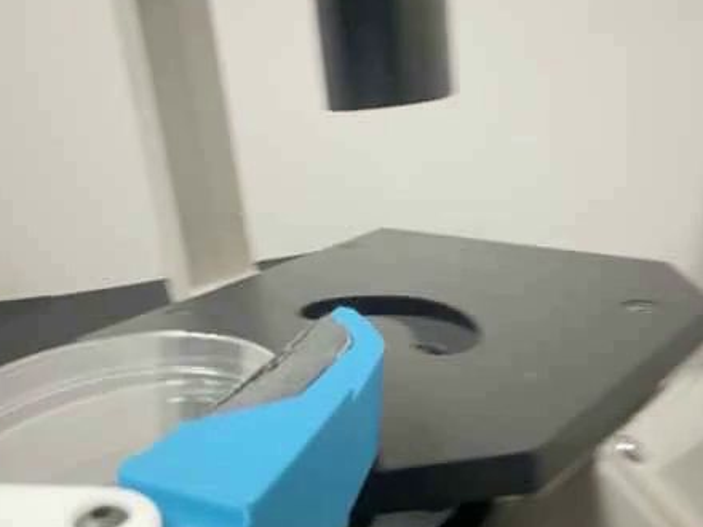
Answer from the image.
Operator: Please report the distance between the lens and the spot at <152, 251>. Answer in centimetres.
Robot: 99.9 centimeters.
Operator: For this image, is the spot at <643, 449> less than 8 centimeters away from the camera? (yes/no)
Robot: No
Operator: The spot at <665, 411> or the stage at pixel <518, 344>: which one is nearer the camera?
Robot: That's the spot at <665, 411>.
